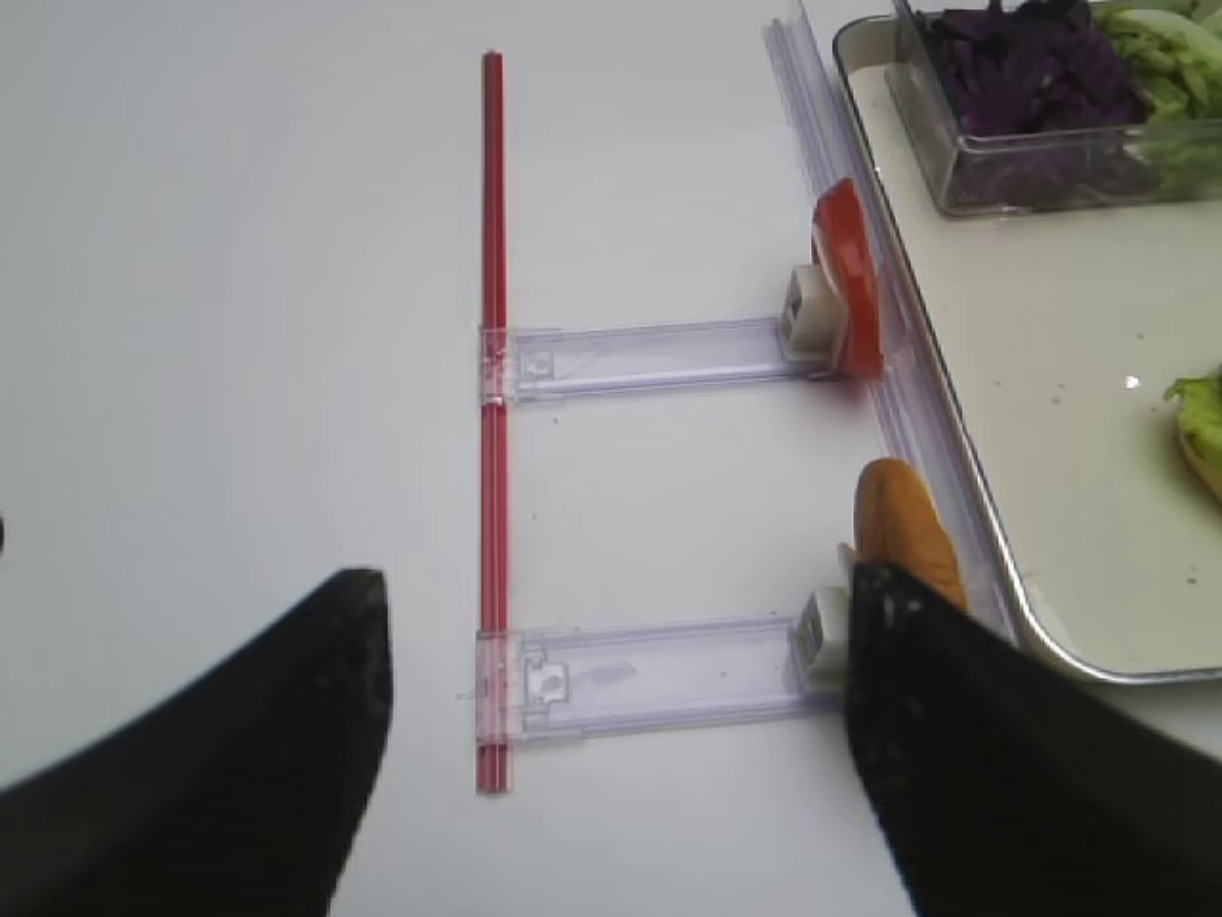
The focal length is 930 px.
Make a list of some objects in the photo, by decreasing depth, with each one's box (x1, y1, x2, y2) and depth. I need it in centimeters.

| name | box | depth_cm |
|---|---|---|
| green lettuce | [1098, 8, 1222, 191] | 46.3 |
| purple lettuce | [920, 0, 1157, 208] | 45.7 |
| clear plastic container | [888, 0, 1222, 216] | 43.6 |
| white tray | [836, 19, 1222, 682] | 41.1 |
| clear plastic rail | [483, 315, 831, 403] | 41.1 |
| white plastic block | [781, 264, 848, 357] | 38.4 |
| red plastic piece | [813, 178, 884, 380] | 37.5 |
| clear plastic rail | [477, 617, 842, 745] | 33.2 |
| red strip | [477, 52, 510, 795] | 31.9 |
| brown bread roll | [853, 458, 966, 609] | 27.0 |

